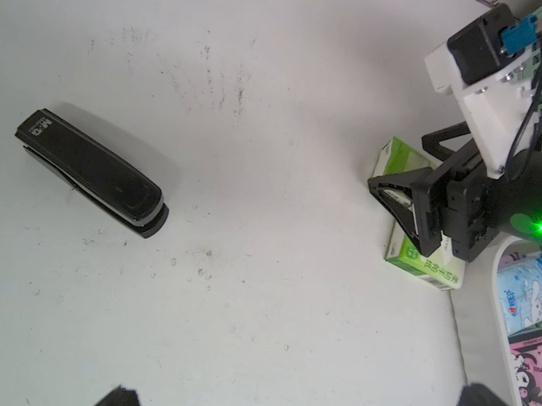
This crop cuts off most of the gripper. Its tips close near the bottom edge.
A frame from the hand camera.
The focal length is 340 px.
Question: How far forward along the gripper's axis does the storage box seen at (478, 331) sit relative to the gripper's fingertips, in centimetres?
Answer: I'd say 17.4 centimetres.

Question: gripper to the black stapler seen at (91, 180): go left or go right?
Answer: The answer is left.

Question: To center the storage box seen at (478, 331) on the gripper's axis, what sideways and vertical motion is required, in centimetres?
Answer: The gripper should go 16.7 centimetres right and 15.2 centimetres down.

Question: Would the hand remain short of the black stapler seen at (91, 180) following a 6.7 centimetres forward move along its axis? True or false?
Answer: True

